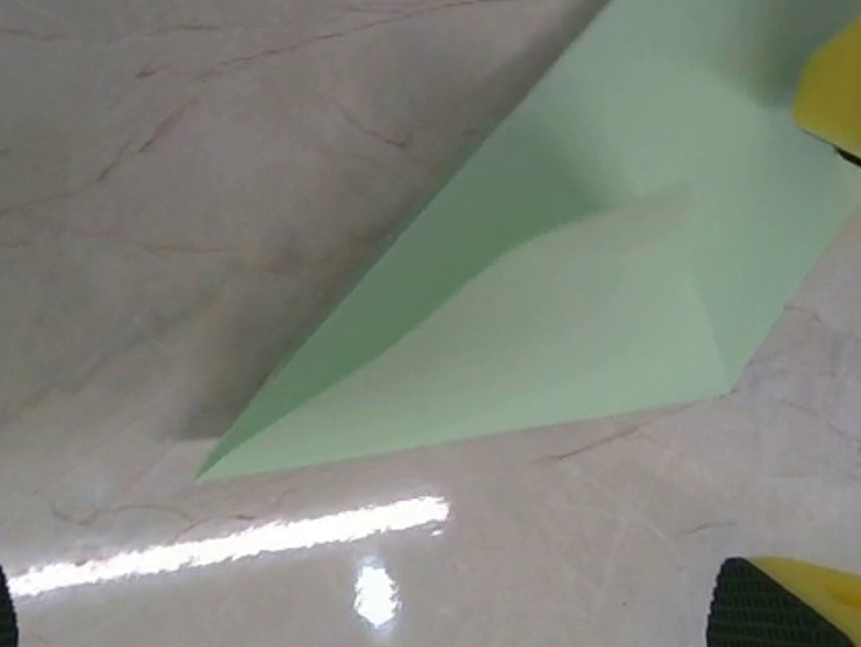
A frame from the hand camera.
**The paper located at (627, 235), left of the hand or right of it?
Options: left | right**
right

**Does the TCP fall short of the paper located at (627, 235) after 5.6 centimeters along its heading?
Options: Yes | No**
Yes

